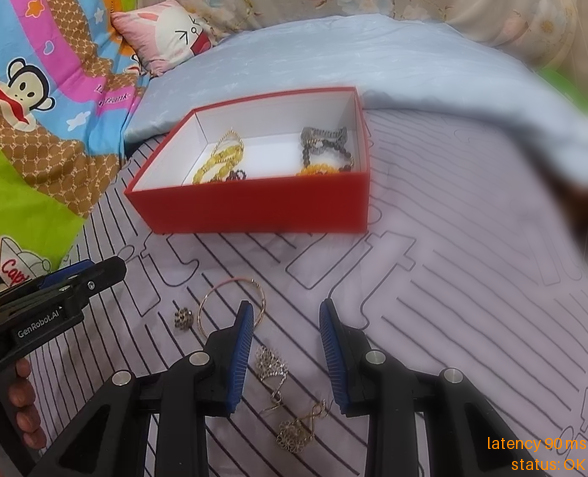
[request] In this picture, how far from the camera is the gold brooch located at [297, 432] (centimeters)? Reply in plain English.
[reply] The camera sees the gold brooch located at [297, 432] at a depth of 13.8 centimetres.
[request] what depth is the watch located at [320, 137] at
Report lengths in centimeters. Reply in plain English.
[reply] In camera coordinates, the watch located at [320, 137] has a depth of 31.6 centimetres.
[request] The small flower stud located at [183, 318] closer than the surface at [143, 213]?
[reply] Yes.
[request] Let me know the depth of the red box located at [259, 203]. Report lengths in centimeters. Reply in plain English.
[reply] The image puts the red box located at [259, 203] at a depth of 20.9 centimetres.
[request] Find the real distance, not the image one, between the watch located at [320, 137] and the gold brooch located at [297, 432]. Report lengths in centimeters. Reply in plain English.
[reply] The watch located at [320, 137] and the gold brooch located at [297, 432] sit about 31.2 centimetres from each other.
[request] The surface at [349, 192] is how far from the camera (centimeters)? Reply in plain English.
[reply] The camera is separated from the surface at [349, 192] by 18.7 centimetres.
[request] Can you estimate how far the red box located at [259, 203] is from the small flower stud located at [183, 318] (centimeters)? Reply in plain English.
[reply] Taking depth into account, the small flower stud located at [183, 318] and the red box located at [259, 203] are 11.5 centimetres apart.
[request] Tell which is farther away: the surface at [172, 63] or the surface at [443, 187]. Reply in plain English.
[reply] In terms of distance to the camera, between the surface at [172, 63] and the surface at [443, 187] the larger belongs to the surface at [172, 63].
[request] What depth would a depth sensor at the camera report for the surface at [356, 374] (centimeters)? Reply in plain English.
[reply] Looking through the camera, the surface at [356, 374] is about 7.2 centimetres away.
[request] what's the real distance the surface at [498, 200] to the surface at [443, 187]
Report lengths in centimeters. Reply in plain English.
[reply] The surface at [443, 187] lies at a distance from the surface at [498, 200] of about 6.8 centimetres.
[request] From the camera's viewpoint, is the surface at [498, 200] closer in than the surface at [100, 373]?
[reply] No.
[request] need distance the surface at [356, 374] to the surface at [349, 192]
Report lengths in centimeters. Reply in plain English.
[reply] From the surface at [356, 374] to the surface at [349, 192] it is 13.9 centimetres.
